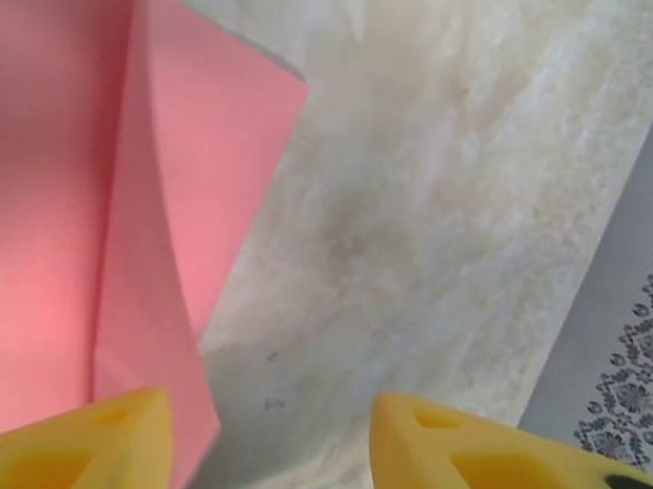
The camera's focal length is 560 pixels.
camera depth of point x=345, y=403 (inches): 10.9
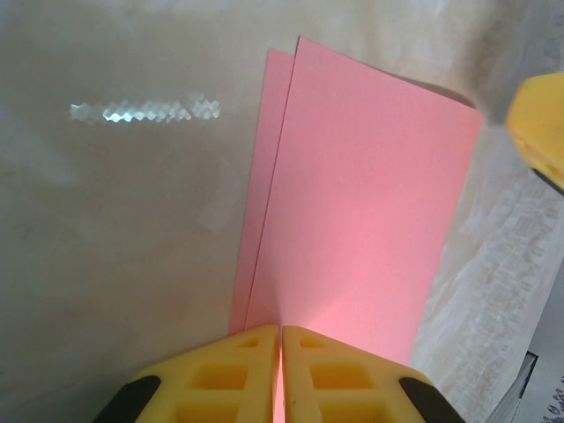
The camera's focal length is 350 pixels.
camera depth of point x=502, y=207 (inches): 7.4
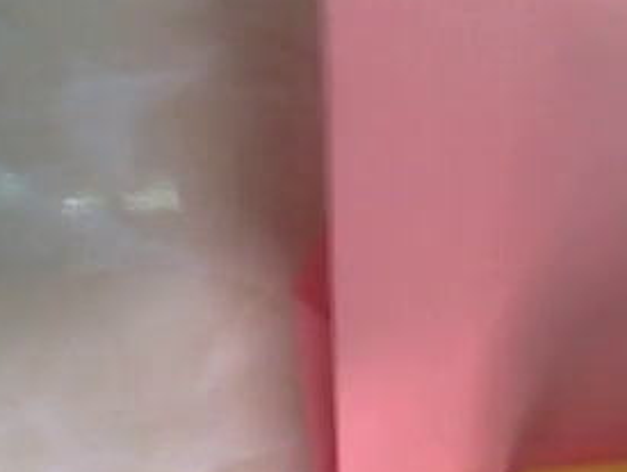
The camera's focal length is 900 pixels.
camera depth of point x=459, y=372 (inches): 6.5
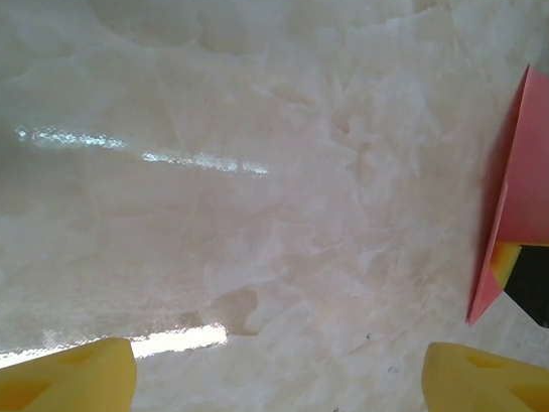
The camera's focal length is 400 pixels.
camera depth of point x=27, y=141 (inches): 4.8
